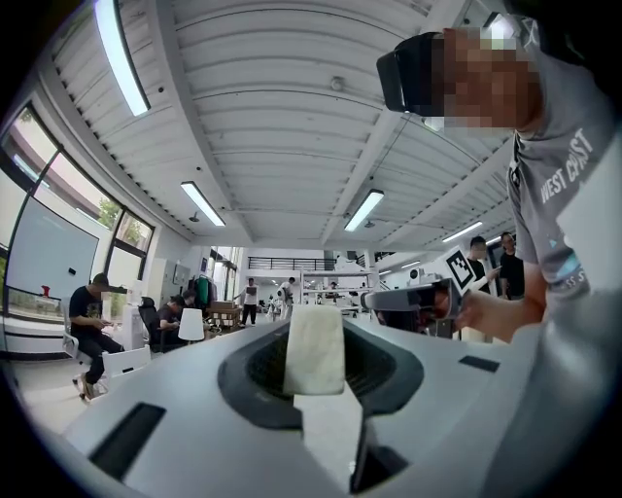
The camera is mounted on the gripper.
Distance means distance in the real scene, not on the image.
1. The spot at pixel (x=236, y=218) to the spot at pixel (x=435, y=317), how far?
Around 10.2 ft, point to point.
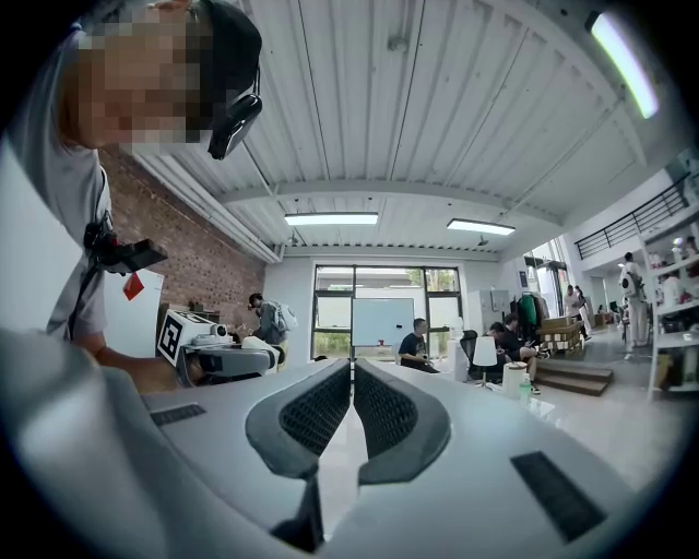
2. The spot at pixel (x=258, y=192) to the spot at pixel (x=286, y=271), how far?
Around 6.9 ft, point to point.
